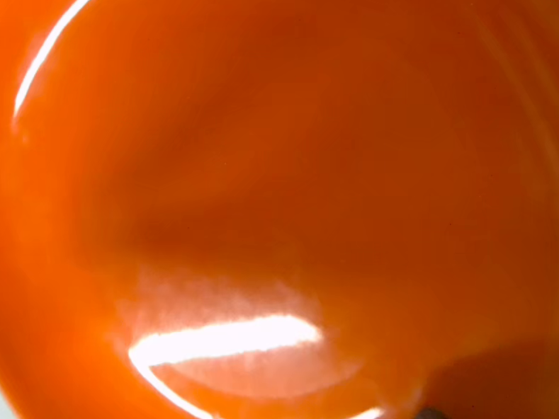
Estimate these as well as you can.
Estimate the camera's range to point <190, 405>. (Unit: inches)
Answer:
4.9
camera to point <57, 62> distance pls
(Unit: inches)
Answer:
4.4
Point <59, 265> and point <151, 313>: distance? (Unit: inches)
Answer:
1.2
Camera-to-point <151, 313> range? (Unit: inches)
Answer:
4.9
From where this photo was taken, how far away is point <59, 265>? (Unit: inches)
Answer:
4.9
Point <125, 70>: less than 1.9 inches from camera?
Answer:
No
